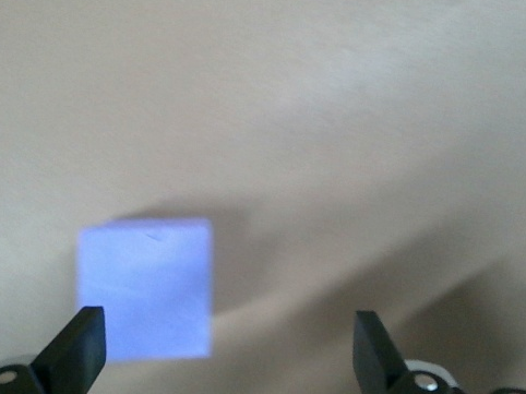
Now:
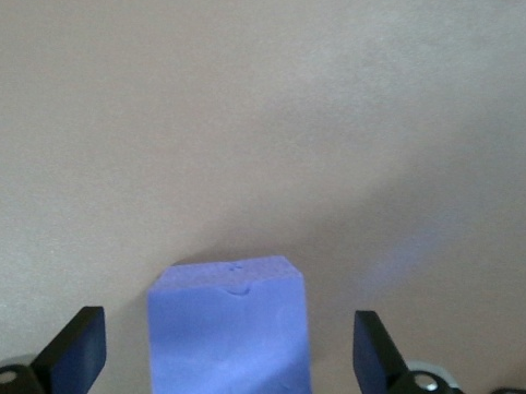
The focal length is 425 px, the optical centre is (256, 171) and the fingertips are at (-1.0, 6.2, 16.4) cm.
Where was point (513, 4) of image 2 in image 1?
[428, 23]
